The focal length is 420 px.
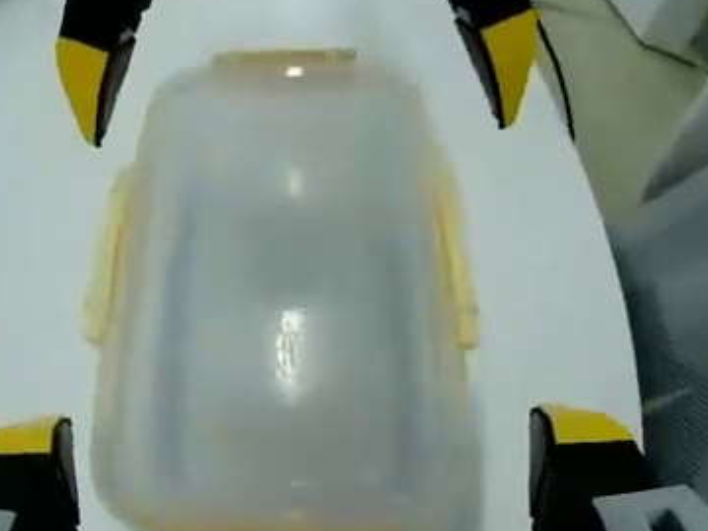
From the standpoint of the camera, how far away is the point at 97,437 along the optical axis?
0.154 m

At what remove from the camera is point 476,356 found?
0.631 feet

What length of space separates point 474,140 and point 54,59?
32.2 cm

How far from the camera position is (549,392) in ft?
0.622

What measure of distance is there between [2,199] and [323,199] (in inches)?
7.96

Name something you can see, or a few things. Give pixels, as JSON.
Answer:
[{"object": "clear plastic food container", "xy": [284, 292]}]

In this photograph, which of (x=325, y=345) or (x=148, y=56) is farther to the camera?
(x=148, y=56)

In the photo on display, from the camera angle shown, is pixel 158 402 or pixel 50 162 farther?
pixel 50 162

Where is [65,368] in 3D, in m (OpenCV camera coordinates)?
(-0.137, 0.054, 0.163)

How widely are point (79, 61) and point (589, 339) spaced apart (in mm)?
265

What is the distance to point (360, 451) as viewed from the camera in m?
0.171

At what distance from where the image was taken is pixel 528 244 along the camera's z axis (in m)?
0.219

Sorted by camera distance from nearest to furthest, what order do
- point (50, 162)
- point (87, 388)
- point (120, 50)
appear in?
1. point (120, 50)
2. point (87, 388)
3. point (50, 162)

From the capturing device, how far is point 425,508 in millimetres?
163

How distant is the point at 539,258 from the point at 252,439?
6.80 inches

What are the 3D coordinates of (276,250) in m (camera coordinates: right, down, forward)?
(-0.038, -0.007, 0.201)

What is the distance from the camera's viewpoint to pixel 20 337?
0.536 ft

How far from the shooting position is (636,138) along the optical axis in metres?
1.452
